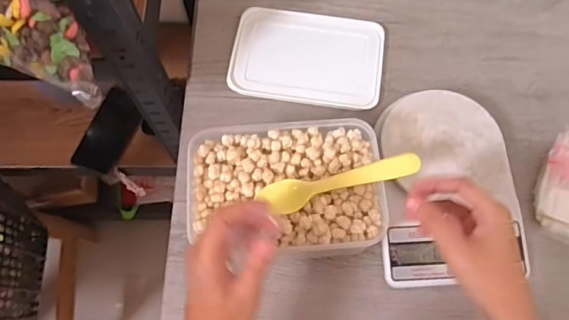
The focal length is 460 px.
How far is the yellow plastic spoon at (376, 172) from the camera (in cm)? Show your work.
Edges: (265, 204), (417, 155)
Actual span across the line of sight ≈ 14.8 cm
Span in pixels = √((417 − 265)² + (204 − 155)²) = 160 px
Depth = focal length × actual span ÷ span in pixels = 460 × 14.8 ÷ 160 = 42.5 cm
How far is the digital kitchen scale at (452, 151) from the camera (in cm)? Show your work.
Edges: (449, 90), (449, 285)
Actual span across the line of sight ≈ 21.2 cm
Span in pixels = 285 − 90 = 195 px
Depth = focal length × actual span ÷ span in pixels = 460 × 21.2 ÷ 195 = 50.0 cm
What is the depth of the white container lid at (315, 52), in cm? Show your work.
Edges: (231, 50), (382, 69)
Actual span across the line of sight ≈ 19.2 cm
Span in pixels = √((382 − 231)² + (69 − 50)²) = 152 px
Depth = focal length × actual span ÷ span in pixels = 460 × 19.2 ÷ 152 = 58.1 cm
